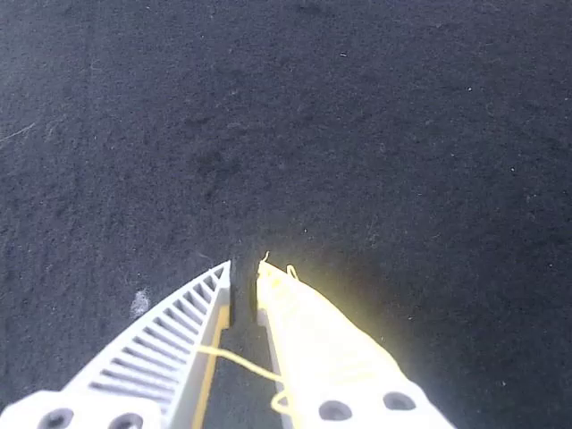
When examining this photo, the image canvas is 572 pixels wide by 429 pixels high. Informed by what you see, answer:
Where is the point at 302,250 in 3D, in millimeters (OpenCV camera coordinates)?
(13, 19, 191)

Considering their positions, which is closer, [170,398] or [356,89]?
[170,398]

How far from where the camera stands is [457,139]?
20.7 cm

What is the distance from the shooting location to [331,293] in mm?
179

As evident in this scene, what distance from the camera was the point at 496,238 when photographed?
180mm

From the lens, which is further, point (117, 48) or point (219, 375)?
point (117, 48)

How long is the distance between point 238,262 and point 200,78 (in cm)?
13.0

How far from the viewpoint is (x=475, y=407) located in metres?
0.151

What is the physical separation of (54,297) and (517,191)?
0.226m

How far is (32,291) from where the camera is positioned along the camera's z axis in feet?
0.669

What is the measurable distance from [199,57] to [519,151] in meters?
0.195

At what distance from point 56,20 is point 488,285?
13.61 inches

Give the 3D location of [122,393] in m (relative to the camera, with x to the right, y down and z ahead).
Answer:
(-0.030, 0.037, 0.081)

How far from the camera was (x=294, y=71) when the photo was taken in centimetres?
24.7

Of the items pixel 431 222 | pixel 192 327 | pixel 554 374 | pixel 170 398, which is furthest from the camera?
pixel 431 222

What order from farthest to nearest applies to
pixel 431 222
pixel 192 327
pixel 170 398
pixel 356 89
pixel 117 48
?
pixel 117 48 > pixel 356 89 > pixel 431 222 > pixel 192 327 > pixel 170 398

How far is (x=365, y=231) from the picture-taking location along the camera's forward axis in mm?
191

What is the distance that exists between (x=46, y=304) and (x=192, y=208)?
3.32 inches

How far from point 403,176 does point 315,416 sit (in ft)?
0.492

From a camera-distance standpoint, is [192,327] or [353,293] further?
[353,293]

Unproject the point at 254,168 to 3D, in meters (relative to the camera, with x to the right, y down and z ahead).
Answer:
(-0.012, -0.022, 0.218)

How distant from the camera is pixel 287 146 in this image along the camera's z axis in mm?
222

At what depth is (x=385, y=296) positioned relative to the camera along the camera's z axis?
175mm
